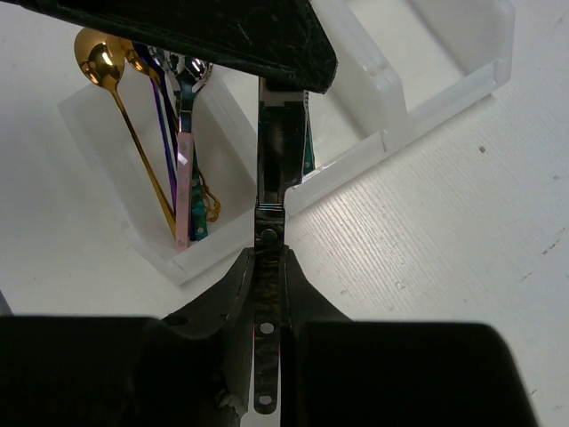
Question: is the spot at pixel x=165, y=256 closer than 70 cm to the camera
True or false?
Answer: true

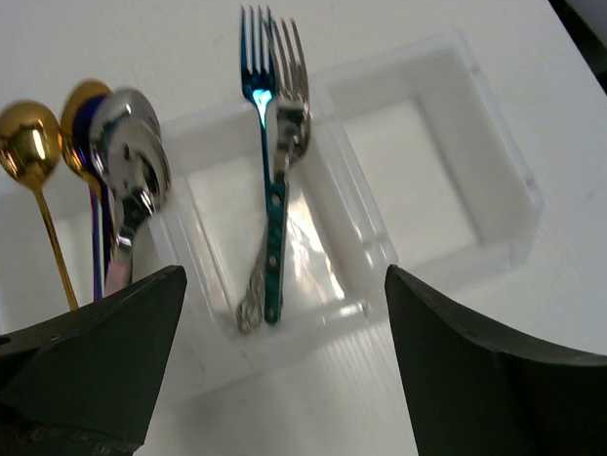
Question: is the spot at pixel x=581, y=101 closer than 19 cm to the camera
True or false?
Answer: false

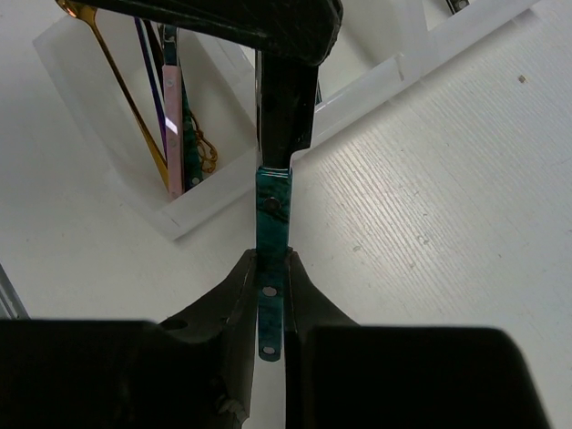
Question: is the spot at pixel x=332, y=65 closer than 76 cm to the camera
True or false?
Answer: true

